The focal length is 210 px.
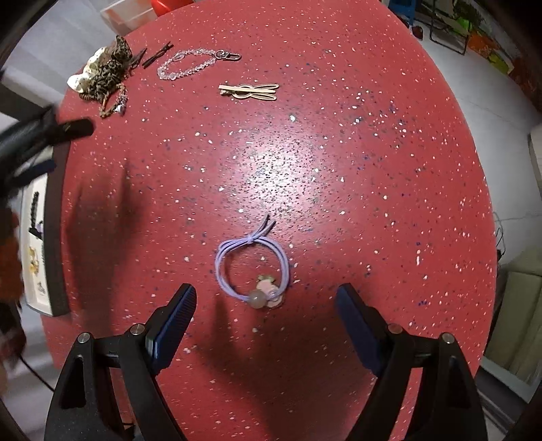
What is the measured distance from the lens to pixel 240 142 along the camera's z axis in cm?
16.4

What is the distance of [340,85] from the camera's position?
155mm

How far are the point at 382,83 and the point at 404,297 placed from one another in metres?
0.207

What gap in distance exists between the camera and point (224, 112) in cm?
16.9

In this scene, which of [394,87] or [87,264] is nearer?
[394,87]

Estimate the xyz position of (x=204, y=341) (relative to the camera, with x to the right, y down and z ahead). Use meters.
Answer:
(-0.054, 0.096, 0.160)

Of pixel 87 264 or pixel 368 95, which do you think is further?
pixel 87 264

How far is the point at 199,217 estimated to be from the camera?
0.544 feet

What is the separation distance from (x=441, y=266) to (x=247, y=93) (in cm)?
23.9

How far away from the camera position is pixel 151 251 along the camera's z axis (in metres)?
0.171

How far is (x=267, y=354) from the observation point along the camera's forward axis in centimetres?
15.2

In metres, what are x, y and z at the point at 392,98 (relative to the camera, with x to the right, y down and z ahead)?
(0.126, -0.131, 0.147)

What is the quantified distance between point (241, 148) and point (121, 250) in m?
0.156

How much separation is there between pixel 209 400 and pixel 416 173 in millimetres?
293

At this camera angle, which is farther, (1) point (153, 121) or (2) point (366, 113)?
(1) point (153, 121)

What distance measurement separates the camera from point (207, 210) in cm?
16.5

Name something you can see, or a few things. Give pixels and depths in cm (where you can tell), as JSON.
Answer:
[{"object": "chain", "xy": [193, 64]}, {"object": "pale clip", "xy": [249, 91], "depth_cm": 16.3}, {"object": "scrunchies", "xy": [105, 74]}, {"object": "lilac hair tie", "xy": [251, 265]}]

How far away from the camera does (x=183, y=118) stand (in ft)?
0.574
